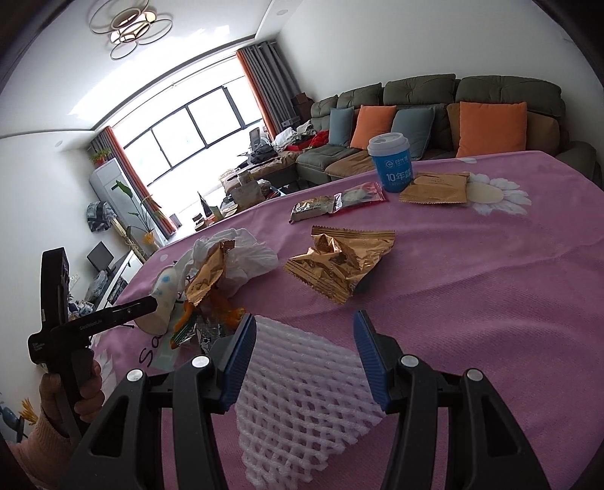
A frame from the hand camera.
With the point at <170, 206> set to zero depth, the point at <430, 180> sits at -357.3 centimetres.
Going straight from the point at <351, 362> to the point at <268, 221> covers 26.4 centimetres.
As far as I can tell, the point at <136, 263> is 235.6 centimetres from the camera.
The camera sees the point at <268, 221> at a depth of 35.1 centimetres.
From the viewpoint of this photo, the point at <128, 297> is 34.7 centimetres away.
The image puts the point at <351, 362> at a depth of 13.5 centimetres.
